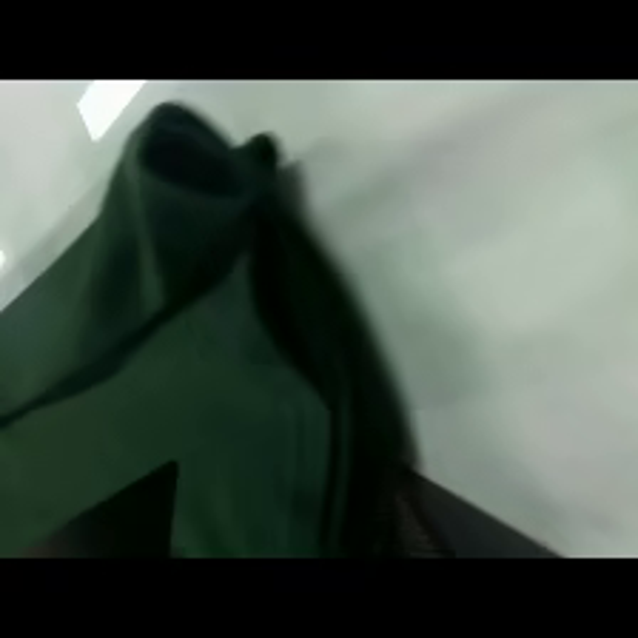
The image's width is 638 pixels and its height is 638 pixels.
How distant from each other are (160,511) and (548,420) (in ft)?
0.324

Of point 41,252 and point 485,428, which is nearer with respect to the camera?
point 485,428

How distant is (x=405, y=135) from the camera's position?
0.447 feet

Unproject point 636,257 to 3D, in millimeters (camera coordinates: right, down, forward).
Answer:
(64, -17, 116)

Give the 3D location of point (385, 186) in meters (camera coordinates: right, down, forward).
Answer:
(0.024, -0.036, 0.142)

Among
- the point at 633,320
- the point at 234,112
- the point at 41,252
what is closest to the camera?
the point at 633,320

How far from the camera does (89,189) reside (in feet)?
0.712

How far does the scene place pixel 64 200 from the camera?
0.230 metres

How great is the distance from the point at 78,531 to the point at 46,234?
0.457 feet

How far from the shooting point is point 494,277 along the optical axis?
132 mm

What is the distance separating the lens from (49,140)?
224mm

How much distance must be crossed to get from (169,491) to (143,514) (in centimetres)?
2.2

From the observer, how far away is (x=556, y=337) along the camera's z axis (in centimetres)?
12.8

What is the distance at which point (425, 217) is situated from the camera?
13.7 cm

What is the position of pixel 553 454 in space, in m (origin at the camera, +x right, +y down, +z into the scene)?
(0.057, 0.021, 0.134)

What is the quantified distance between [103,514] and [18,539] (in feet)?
0.564

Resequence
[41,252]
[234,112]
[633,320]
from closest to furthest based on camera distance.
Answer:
[633,320]
[234,112]
[41,252]

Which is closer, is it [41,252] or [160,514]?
[160,514]

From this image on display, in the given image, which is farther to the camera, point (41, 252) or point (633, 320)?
point (41, 252)

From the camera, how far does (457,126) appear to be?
0.129 meters

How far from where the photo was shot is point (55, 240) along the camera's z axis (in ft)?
0.794

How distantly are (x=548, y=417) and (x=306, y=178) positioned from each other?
7.7 centimetres

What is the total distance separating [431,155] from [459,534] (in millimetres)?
82
